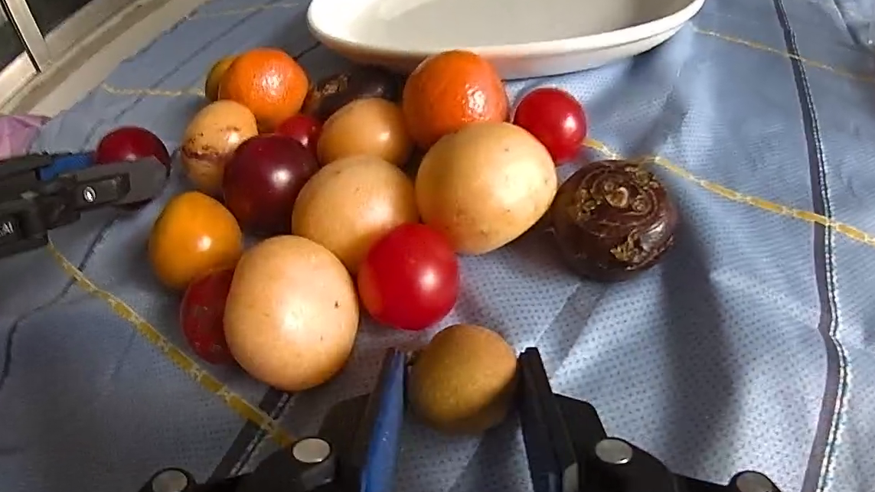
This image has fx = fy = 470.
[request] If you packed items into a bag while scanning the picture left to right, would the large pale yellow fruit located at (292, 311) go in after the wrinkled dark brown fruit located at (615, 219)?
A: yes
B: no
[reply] B: no
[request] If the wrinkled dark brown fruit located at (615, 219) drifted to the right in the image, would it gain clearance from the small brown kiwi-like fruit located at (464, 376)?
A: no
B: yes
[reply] B: yes
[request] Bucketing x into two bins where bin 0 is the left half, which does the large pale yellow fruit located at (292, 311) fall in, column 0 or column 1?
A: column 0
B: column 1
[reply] A: column 0
